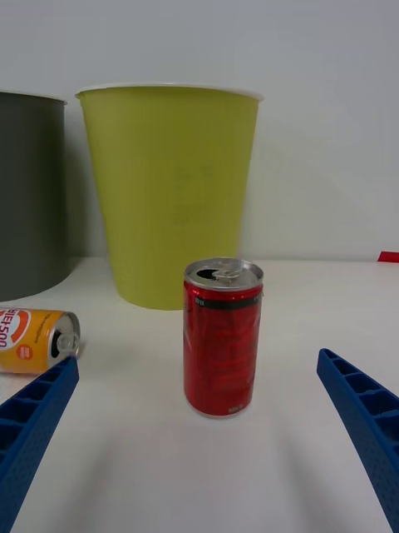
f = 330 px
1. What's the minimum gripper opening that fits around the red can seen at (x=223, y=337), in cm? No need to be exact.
5
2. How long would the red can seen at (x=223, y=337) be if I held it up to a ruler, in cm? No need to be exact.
11
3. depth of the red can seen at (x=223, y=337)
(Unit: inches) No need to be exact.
8
